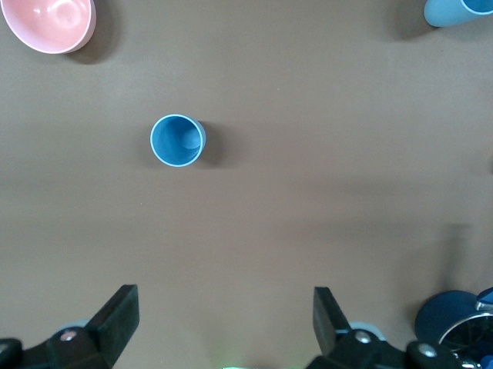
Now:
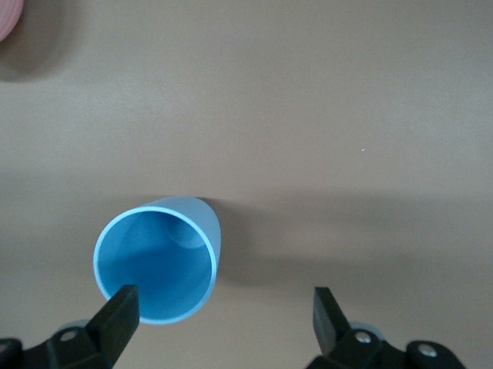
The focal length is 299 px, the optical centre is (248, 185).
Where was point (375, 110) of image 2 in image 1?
[283, 67]
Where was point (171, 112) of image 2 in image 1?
[175, 75]
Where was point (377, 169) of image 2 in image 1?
[287, 99]
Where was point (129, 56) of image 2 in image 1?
[150, 46]
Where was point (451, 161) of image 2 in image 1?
[326, 92]
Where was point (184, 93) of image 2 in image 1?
[181, 64]
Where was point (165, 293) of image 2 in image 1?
[180, 161]
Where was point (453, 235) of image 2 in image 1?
[330, 133]
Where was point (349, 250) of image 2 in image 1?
[275, 145]
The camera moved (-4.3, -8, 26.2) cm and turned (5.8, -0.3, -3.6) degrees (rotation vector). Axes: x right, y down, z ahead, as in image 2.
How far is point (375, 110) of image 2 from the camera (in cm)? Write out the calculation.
In image 1: (283, 67)
Lens distortion: small
Corrected for the turn = (283, 67) rotated by (-5.8, 0.3, 3.6) degrees = (290, 103)
Shift in x = 290 - 375 = -85 px
Pixels from centre = 290 - 248 = 42 px
Depth = (focal length * move right - pixels from centre * move ahead) / shift = (299 * (-4.3) - 42 * 26.2) / (-85) = (-1285.7 - 1100.4) / (-85) = -2386.1 / (-85) = 28.1 cm
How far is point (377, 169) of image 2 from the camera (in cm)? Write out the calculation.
In image 1: (287, 99)
Lens distortion: small
Corrected for the turn = (287, 99) rotated by (-5.8, 0.3, 3.6) degrees = (292, 133)
Shift in x = 292 - 377 = -85 px
Pixels from centre = 292 - 248 = 44 px
Depth = (focal length * move right - pixels from centre * move ahead) / shift = (299 * (-4.3) - 44 * 26.2) / (-85) = (-1285.7 - 1152.8) / (-85) = -2438.5 / (-85) = 28.7 cm
